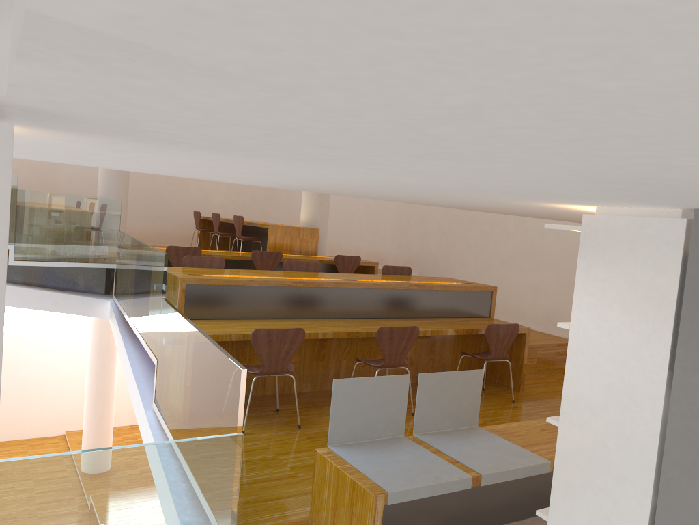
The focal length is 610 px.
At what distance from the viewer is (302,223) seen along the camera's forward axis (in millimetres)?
9064

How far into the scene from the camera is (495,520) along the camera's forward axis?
3554 millimetres

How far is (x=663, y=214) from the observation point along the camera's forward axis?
177 cm

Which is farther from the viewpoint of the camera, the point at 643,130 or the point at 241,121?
the point at 241,121

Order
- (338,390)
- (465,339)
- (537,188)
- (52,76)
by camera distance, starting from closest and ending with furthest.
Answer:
(52,76) → (537,188) → (338,390) → (465,339)

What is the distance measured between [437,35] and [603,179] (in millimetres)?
859

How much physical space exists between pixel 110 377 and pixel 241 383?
7.16 meters

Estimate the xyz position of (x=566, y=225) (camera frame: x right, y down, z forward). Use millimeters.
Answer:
(728, -123, 2034)

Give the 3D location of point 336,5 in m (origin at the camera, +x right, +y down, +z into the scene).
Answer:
(-0.01, -0.15, 0.34)

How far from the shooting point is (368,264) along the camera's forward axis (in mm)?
8090

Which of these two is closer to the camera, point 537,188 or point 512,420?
point 537,188

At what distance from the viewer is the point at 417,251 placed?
31.1 ft

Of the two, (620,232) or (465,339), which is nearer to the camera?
(620,232)

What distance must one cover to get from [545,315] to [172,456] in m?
5.75

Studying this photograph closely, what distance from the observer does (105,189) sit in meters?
8.72

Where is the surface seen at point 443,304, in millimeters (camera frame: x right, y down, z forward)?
(889, 398, 5734)

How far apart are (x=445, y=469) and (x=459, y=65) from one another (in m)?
2.59

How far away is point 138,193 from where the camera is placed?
10.7 meters

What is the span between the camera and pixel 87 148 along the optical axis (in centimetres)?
148

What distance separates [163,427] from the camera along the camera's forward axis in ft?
13.3

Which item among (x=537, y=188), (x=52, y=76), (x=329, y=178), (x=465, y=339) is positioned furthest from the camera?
(x=465, y=339)

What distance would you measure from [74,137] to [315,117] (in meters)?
0.72

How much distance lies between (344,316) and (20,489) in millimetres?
3245
